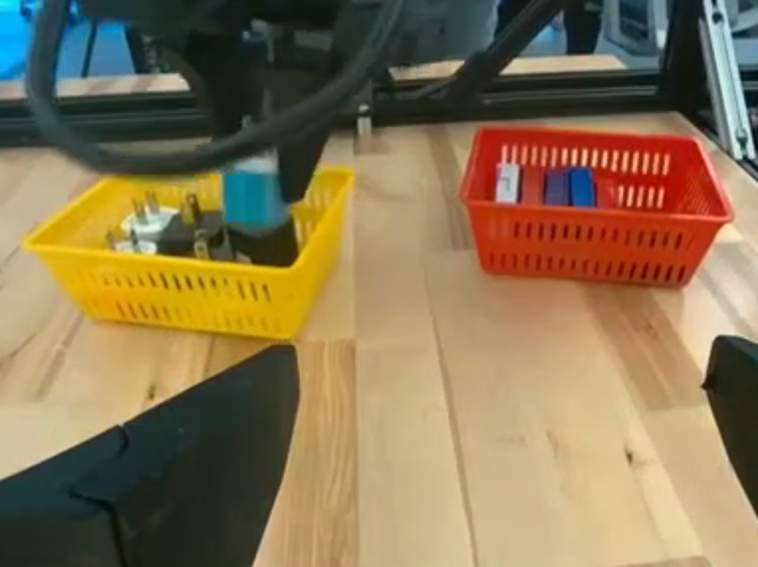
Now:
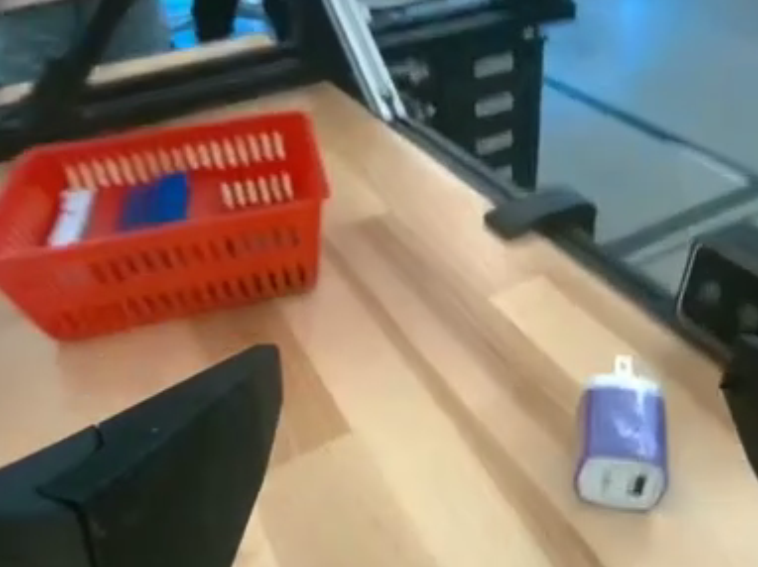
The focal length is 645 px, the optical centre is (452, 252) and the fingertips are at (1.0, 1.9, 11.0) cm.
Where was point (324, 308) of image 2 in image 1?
[690, 304]
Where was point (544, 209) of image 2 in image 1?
out of view
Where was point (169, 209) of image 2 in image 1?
[578, 195]
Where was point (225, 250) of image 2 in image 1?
[623, 238]
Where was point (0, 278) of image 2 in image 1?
[472, 217]
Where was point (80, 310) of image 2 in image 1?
[511, 254]
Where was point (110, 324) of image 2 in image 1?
[524, 270]
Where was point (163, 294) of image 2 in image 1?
[570, 259]
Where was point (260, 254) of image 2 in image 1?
[650, 249]
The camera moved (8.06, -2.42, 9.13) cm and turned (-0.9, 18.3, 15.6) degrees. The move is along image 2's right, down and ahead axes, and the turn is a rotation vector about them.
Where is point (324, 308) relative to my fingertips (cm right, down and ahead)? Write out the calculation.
Match in image 1: (690, 304)
Lens distortion: small
Corrected for the turn = (690, 304) rotated by (0.9, -18.3, -15.6) degrees = (480, 256)
Disparity in x = 480 - 324 = 156 px
Pixels from centre = 480 - 452 = 28 px
Depth = (focal length * move right - pixels from centre * move ahead) / disparity = (645 * 8.06 - 28 * 9.13) / 156 = (5198.7 - 255.64) / 156 = 4943.06 / 156 = 31.7 cm
Right of the camera = (x - centre x) * depth / focal length = (324 - 452) * 31.7 / 645 = -6.3 cm
Down from the camera = (y - centre y) * depth / focal length = (308 - 252) * 31.7 / 645 = 2.8 cm
Offset = (right, down, depth) - fingertips = (-6.3, 2.8, 31.7) - (1.0, 1.9, 11.0) = (-7.3, 0.9, 20.7) cm
Between the fingers? no
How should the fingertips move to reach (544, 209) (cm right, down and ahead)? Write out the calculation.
Match in image 1: out of view, so can't triangulate
Depth by eye ≈ 36.1 cm
Right of the camera = (x - centre x) * depth / focal length = (544 - 452) * 36.1 / 645 = 5.1 cm
Down from the camera = (y - centre y) * depth / focal length = (209 - 252) * 36.1 / 645 = -2.4 cm
Offset = (right, down, depth) - fingertips = (5.1, -2.4, 36.1) - (1.0, 1.9, 11.0) = (4.1, -4.3, 25.1) cm
Between the fingers? no
